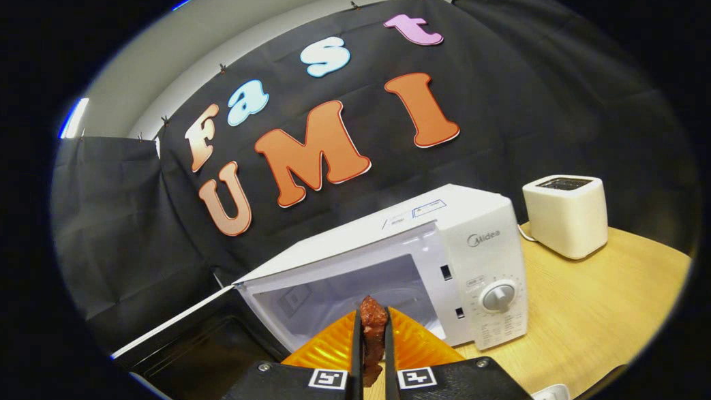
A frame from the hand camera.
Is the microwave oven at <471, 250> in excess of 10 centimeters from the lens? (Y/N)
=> Y
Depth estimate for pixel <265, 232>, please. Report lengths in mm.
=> 753 millimeters
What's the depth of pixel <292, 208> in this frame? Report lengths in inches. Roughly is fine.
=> 28 inches
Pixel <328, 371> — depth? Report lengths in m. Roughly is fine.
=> 0.05 meters
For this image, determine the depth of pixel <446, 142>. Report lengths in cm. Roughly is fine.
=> 60 centimeters
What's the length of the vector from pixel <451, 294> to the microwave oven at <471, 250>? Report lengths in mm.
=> 84 millimeters
